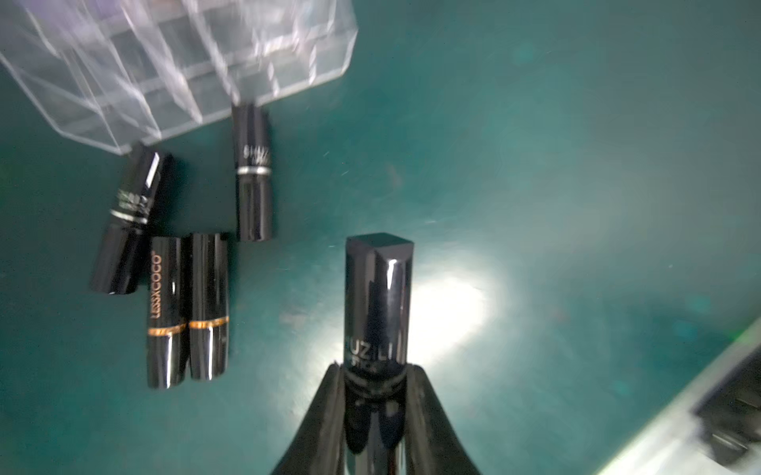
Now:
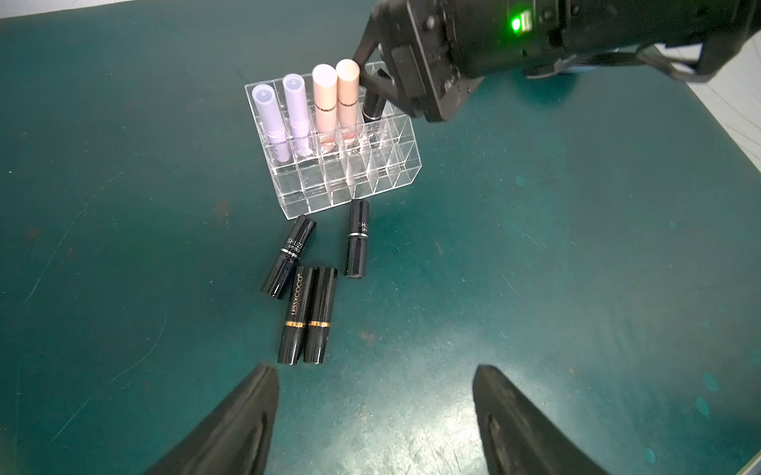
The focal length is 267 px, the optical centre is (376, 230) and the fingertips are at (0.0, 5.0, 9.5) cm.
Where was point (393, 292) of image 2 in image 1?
[327, 251]
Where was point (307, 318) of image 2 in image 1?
[185, 315]
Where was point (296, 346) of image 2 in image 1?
[172, 361]
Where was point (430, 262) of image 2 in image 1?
[380, 200]
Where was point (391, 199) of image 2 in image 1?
[313, 100]
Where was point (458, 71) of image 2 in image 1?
out of view
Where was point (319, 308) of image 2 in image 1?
[200, 300]
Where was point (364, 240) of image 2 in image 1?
[264, 179]
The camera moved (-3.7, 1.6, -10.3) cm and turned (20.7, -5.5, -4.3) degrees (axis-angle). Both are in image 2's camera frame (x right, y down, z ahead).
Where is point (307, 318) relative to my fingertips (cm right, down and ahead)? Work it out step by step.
Same point in image 1: (185, 315)
Lens distortion: small
Without the rotation = (185, 315) rotated by (-20.7, 5.5, 4.3) degrees = (180, 413)
Disparity in x = 180 − 307 = -127 px
Pixels from centre = 180 − 376 = -196 px
Depth = (focal length × move right − pixels from centre × move ahead) ÷ disparity = (267 × (-3.7) − (-196) × (-10.3)) ÷ (-127) = (-987.9 − 2018.8) ÷ (-127) = -3006.7 ÷ (-127) = 23.7 cm
Right of the camera ≈ -6.1 cm
Down from the camera ≈ 7.3 cm
From the fingertips = (right, down, depth) − fingertips = (-6.1, 7.3, 23.7) − (0.0, 5.0, 9.5) = (-6.1, 2.3, 14.2) cm
Between the fingers? no
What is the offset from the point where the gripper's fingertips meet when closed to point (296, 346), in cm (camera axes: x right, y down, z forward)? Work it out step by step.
Same point in image 1: (172, 361)
Lens distortion: small
Without the rotation = (172, 361) rotated by (-20.7, 5.5, 4.3) degrees = (147, 475)
Disparity in x = 147 − 296 = -149 px
Pixels from centre = 147 − 376 = -229 px
Depth = (focal length × move right − pixels from centre × move ahead) ÷ disparity = (267 × (-3.7) − (-229) × (-10.3)) ÷ (-149) = (-987.9 − 2358.7) ÷ (-149) = -3346.6 ÷ (-149) = 22.5 cm
Right of the camera ≈ -6.7 cm
Down from the camera ≈ 9.2 cm
From the fingertips = (right, down, depth) − fingertips = (-6.7, 9.2, 22.5) − (0.0, 5.0, 9.5) = (-6.7, 4.2, 13.0) cm
Between the fingers? no
